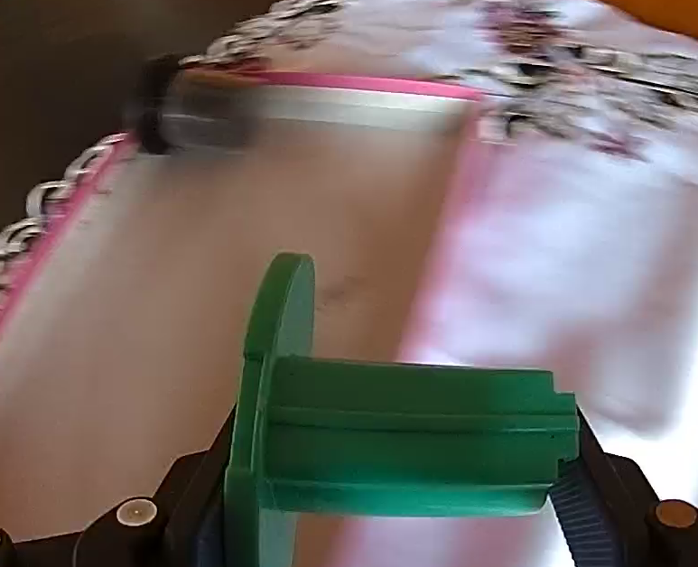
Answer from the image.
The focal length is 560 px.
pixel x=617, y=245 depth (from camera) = 0.226 m
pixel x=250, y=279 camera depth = 0.246 m
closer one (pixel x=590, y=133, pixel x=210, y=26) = pixel x=590, y=133
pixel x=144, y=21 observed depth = 0.445 m
